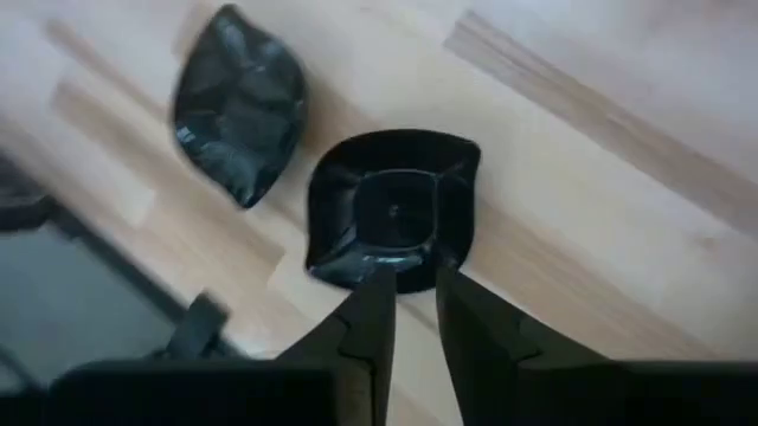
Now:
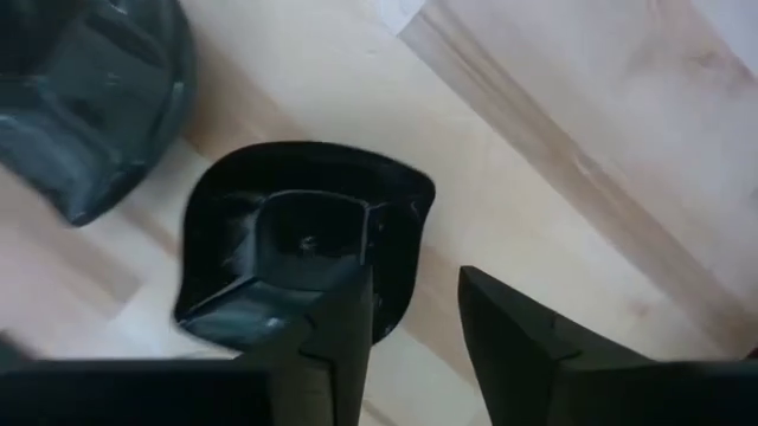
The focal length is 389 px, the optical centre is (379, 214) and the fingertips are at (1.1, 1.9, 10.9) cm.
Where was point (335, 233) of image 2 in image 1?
[413, 201]
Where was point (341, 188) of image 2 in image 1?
[413, 165]
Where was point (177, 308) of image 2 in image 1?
[307, 263]
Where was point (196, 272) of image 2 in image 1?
[317, 236]
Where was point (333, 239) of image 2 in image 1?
[412, 206]
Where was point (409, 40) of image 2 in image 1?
[452, 46]
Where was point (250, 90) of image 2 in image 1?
[343, 104]
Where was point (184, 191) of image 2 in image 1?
[304, 183]
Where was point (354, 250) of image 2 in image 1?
[428, 212]
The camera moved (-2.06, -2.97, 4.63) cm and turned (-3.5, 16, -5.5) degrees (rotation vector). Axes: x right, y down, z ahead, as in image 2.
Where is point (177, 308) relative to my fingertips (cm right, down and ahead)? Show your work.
Match in image 1: (307, 263)
Lens distortion: small
Corrected for the turn = (307, 263) rotated by (3.5, -16, 5.5) degrees = (182, 229)
Disparity in y = 229 - 308 = -79 px
Pixels from centre = 229 - 214 = 15 px
Depth = (focal length * move down - pixels from centre * move ahead) / disparity = (389 * (-2.97) - 15 * 4.63) / (-79) = (-1155.33 - 69.45) / (-79) = -1224.78 / (-79) = 15.5 cm
Right of the camera = (x - centre x) * depth / focal length = (177 - 379) * 15.5 / 389 = -8.0 cm
Down from the camera = (y - centre y) * depth / focal length = (308 - 214) * 15.5 / 389 = 3.7 cm
From the fingertips = (right, down, depth) - fingertips = (-8.0, 3.7, 15.5) - (1.1, 1.9, 10.9) = (-9.1, 1.8, 4.6) cm
Between the fingers? no
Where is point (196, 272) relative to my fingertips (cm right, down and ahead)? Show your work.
Match in image 1: (317, 236)
Lens distortion: small
Corrected for the turn = (317, 236) rotated by (3.5, -16, 5.5) degrees = (197, 201)
Disparity in y = 201 - 272 = -71 px
Pixels from centre = 201 - 214 = -13 px
Depth = (focal length * move down - pixels from centre * move ahead) / disparity = (389 * (-2.97) - (-13) * 4.63) / (-71) = (-1155.33 - (-60.19)) / (-71) = -1095.14 / (-71) = 15.4 cm
Right of the camera = (x - centre x) * depth / focal length = (196 - 379) * 15.4 / 389 = -7.2 cm
Down from the camera = (y - centre y) * depth / focal length = (272 - 214) * 15.4 / 389 = 2.3 cm
From the fingertips = (right, down, depth) - fingertips = (-7.2, 2.3, 15.4) - (1.1, 1.9, 10.9) = (-8.3, 0.4, 4.5) cm
Between the fingers? no
